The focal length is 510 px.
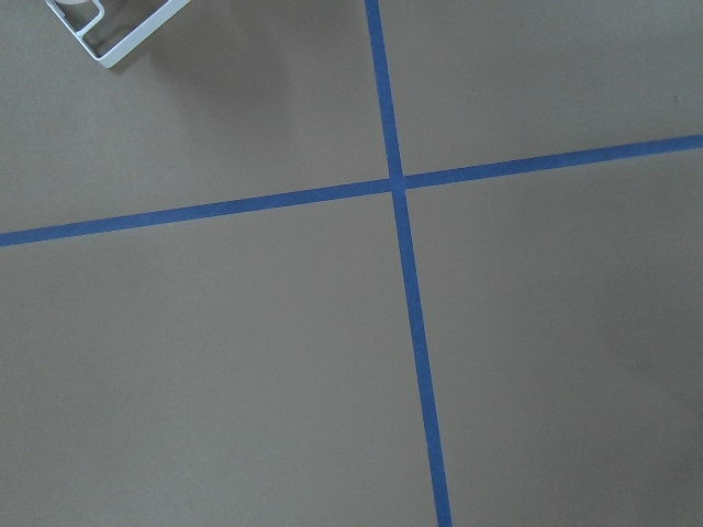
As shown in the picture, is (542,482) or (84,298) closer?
(542,482)

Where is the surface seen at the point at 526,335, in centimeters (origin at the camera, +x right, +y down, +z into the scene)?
(12.4, 4.9, 36.3)

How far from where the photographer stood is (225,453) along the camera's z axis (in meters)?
0.37

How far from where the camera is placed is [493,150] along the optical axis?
0.37 metres

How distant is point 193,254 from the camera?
14.94 inches

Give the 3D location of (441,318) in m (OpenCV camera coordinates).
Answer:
(0.064, 0.038, 0.367)

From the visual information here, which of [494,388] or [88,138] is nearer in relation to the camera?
[494,388]

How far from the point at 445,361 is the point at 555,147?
0.17 metres

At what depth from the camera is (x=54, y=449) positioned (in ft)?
1.25

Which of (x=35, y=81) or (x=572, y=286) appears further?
(x=35, y=81)

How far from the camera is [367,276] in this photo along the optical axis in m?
0.37

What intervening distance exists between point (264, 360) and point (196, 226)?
0.366 ft

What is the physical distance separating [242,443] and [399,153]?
0.24 metres

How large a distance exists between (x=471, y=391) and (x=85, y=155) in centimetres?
33.7

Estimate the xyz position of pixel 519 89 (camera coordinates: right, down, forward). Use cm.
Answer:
(12.1, -12.8, 37.0)

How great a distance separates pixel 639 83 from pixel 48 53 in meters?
0.44

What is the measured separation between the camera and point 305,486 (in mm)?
368

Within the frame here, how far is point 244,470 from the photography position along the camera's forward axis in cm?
37.1

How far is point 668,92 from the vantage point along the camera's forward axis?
0.36 metres

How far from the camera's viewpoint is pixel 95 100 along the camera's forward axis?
38.9 centimetres

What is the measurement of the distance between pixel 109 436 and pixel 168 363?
0.229 feet
